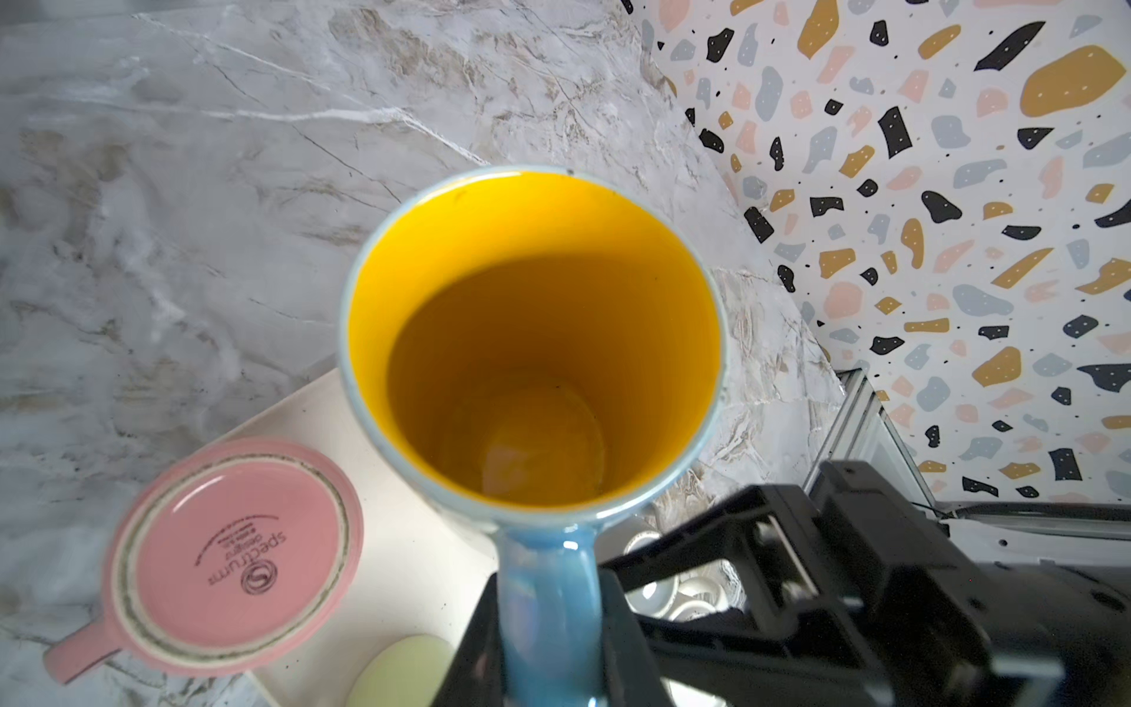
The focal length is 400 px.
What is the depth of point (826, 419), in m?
0.60
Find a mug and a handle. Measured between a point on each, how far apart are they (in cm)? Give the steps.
Mug: at (485, 258), depth: about 11.6 cm
Handle: at (548, 565), depth: about 7.1 cm
Gap in the image plane: about 6.6 cm
Depth gap = 11.6 - 7.1 = 4.5 cm
Distance = sqrt(gap in the image plane^2 + depth gap^2) = sqrt(6.6^2 + 4.5^2) = 8.0 cm
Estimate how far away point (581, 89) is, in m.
0.49
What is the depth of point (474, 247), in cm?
11.2
